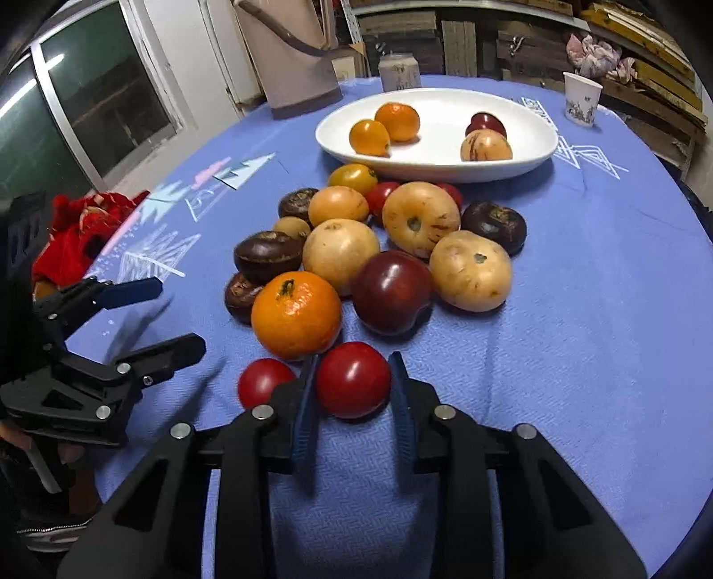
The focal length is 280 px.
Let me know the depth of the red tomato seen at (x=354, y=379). 10.1 cm
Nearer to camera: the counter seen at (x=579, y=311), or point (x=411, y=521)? Point (x=411, y=521)
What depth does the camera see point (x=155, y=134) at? 96.5 cm
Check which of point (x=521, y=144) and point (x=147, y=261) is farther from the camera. Point (x=147, y=261)
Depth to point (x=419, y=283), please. 12.0 cm
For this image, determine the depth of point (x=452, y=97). 28.9 cm
